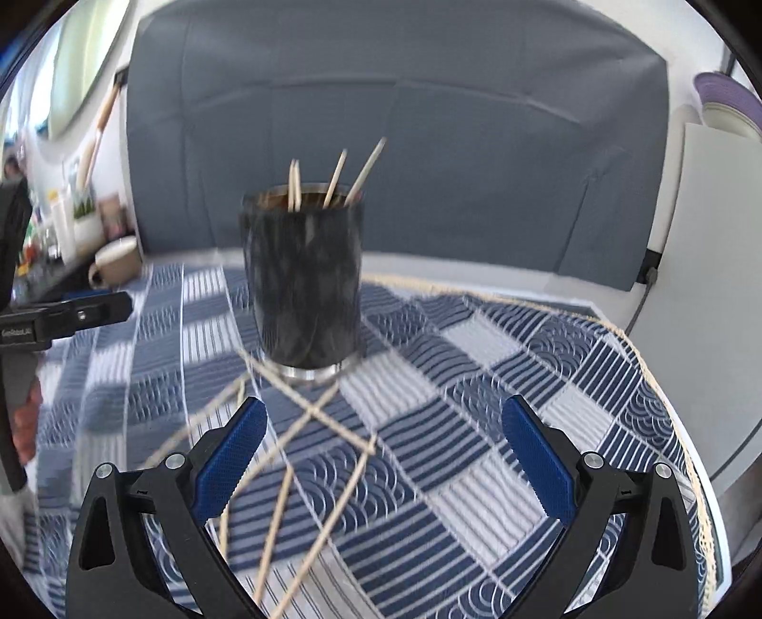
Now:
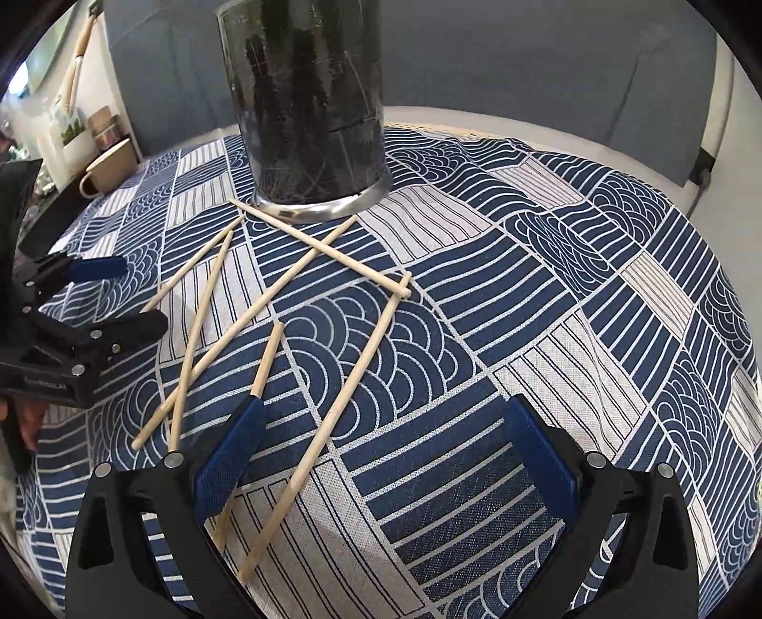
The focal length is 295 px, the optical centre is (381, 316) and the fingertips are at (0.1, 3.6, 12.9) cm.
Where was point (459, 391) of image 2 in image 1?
[405, 509]
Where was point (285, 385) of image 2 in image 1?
[298, 508]
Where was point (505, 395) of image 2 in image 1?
[435, 511]
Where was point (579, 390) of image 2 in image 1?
[489, 506]
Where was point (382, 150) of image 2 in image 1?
[358, 319]
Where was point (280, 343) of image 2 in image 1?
[292, 480]
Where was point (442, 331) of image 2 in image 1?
[396, 474]
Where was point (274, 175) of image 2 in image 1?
[275, 334]
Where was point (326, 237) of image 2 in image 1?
[317, 402]
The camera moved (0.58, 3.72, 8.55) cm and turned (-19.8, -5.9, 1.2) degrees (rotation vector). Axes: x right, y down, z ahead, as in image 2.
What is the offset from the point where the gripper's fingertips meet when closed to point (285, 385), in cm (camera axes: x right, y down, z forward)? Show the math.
In image 1: (298, 508)
Lens distortion: too large to triangulate
Estimated depth ≈ 12.2 cm
Right of the camera ≈ -4.2 cm
Down from the camera ≈ 3.0 cm
From the fingertips = (right, down, depth) − fingertips = (-4.2, 3.0, 12.2) − (0.1, 3.6, 12.9) = (-4.3, -0.6, -0.7) cm
Is that point where the fingertips would close? maybe
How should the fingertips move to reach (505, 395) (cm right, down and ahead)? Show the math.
In image 1: (435, 511)
Lens distortion: noticeable, but triangulation still works here
Corrected for the turn = (435, 511) rotated by (19.8, 5.9, -1.2) degrees = (460, 389)
Disparity in x = 460 − 505 = -45 px
Pixels from centre = 460 − 381 = 79 px
Depth = (focal length × move right − pixels from centre × move ahead) / disparity = (295 × 0.58 − 79 × 8.55) / (-45) = (171.1 − 675.45) / (-45) = -504.35 / (-45) = 11.2 cm
Right of the camera ≈ 5.2 cm
Down from the camera ≈ 3.3 cm
From the fingertips = (right, down, depth) − fingertips = (5.2, 3.3, 11.2) − (0.1, 3.6, 12.9) = (5.1, -0.3, -1.7) cm
Is that point where the fingertips would close? no
